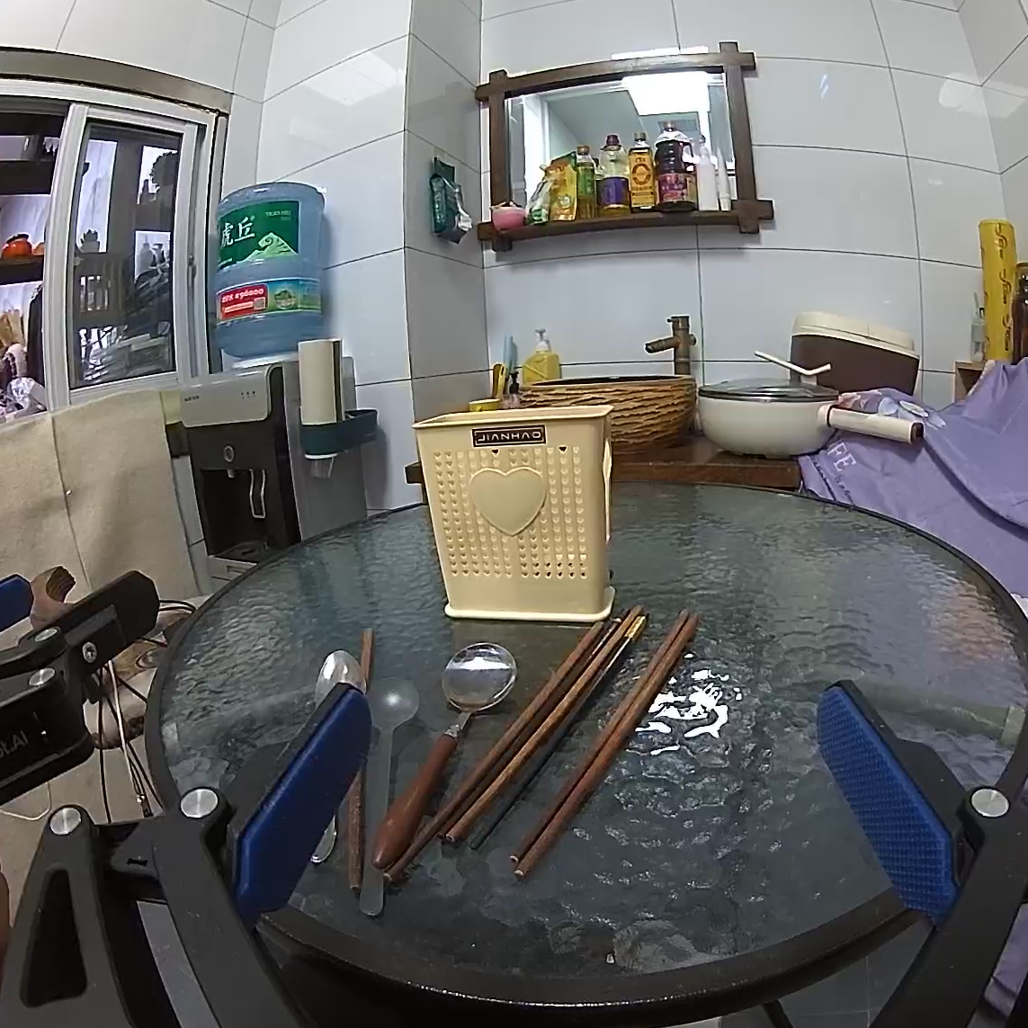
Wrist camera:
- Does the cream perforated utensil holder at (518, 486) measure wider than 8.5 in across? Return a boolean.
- false
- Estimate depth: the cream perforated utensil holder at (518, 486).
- 38.9 cm
